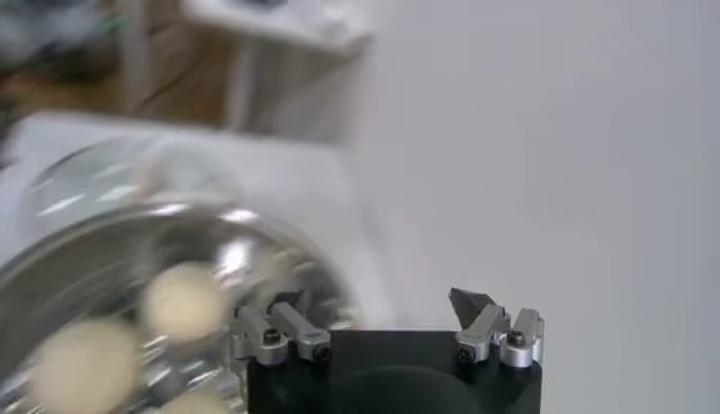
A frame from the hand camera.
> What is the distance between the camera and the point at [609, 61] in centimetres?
34.4cm
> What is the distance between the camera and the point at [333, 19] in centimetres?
79.8cm
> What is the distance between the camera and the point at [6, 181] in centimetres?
54.0cm
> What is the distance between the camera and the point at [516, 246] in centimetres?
42.7cm
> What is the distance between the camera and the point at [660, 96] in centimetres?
30.4cm
